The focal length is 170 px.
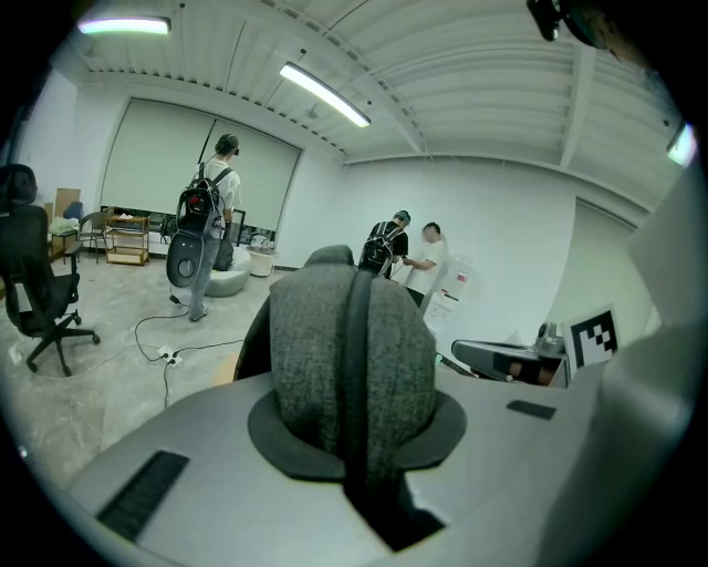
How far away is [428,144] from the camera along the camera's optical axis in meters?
1.848

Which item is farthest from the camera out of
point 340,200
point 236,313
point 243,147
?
point 340,200

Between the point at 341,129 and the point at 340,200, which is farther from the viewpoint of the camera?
the point at 340,200

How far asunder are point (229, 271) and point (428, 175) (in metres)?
2.892

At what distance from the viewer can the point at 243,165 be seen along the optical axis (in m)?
2.230

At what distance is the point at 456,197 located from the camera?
1.772 meters

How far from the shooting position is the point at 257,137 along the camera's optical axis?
214.7cm

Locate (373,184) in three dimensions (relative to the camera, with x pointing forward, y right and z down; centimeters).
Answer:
(271.3, 38.2, -168.1)

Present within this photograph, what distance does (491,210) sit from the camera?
148.6 centimetres

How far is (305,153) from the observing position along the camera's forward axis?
2668 millimetres

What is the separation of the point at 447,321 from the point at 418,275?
57.8cm

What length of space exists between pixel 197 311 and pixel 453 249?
8.951 ft

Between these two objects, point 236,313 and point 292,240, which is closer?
point 236,313

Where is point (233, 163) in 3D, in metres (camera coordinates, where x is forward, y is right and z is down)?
(2.107, -1.965, -1.936)

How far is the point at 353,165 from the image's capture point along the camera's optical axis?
310.1 cm

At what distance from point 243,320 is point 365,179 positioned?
2.968m

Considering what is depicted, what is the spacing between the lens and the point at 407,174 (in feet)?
7.396

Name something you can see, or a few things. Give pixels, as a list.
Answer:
- grey fabric (309, 357)
